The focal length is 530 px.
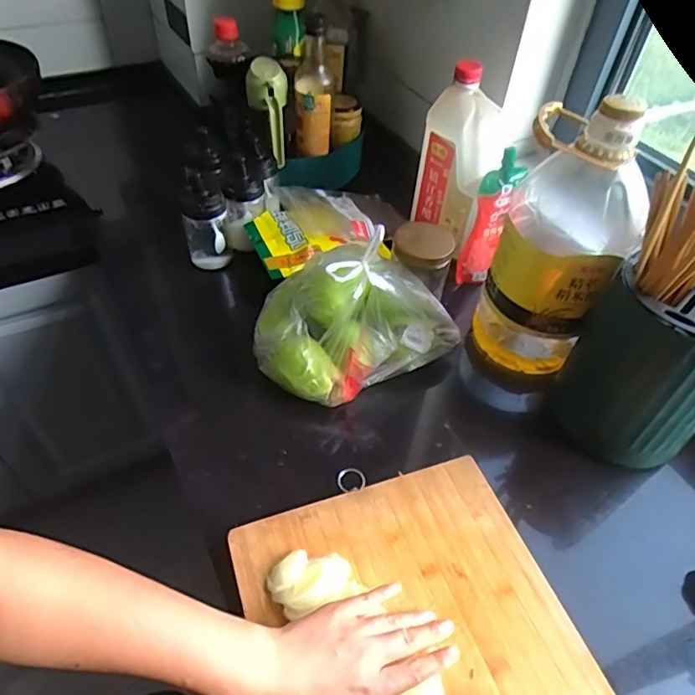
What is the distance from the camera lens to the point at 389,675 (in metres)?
0.407

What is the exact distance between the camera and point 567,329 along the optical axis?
62.0 centimetres

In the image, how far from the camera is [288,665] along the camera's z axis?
38.4 cm

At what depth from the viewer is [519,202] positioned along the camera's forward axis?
2.111ft

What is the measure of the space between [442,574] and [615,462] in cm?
25.0

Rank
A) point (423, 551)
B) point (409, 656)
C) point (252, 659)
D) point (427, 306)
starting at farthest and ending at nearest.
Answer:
point (427, 306) > point (423, 551) > point (409, 656) > point (252, 659)

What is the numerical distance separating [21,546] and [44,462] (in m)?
0.749

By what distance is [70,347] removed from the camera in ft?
3.000

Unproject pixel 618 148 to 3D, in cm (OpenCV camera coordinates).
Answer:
(26.7, -19.6, 51.9)

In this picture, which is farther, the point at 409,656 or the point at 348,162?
the point at 348,162

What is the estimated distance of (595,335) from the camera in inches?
23.21

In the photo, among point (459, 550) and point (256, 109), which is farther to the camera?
point (256, 109)

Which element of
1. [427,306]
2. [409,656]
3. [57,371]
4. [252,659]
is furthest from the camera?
[57,371]

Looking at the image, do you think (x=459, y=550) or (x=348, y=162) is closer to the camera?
(x=459, y=550)

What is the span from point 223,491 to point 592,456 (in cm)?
41.2

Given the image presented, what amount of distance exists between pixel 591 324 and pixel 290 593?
0.426 m

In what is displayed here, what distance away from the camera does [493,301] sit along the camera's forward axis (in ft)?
2.202

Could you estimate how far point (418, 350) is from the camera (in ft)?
2.115

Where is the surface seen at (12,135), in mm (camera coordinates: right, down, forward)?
(-528, -335, 832)

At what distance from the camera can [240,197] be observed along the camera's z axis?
0.758 metres

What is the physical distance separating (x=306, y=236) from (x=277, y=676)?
535mm

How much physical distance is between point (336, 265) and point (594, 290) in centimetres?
28.7

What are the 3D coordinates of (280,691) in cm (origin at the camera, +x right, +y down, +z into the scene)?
(-4.8, 24.3, 37.3)
